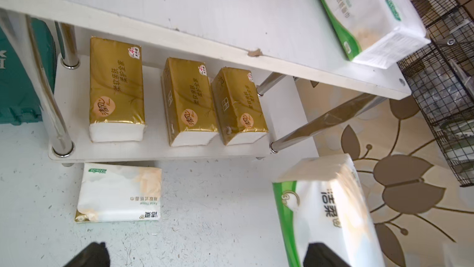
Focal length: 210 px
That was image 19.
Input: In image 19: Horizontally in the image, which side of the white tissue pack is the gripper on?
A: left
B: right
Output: A: left
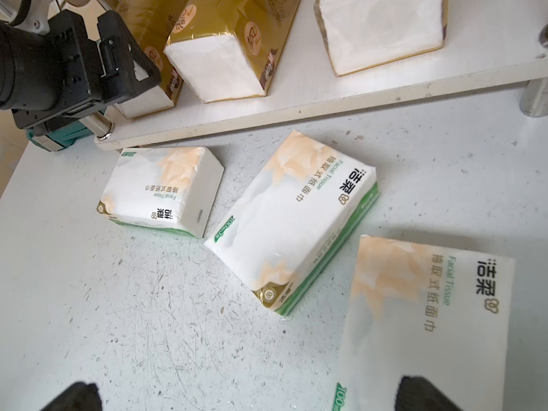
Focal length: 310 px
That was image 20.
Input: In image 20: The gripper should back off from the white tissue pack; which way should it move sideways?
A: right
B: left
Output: B: left
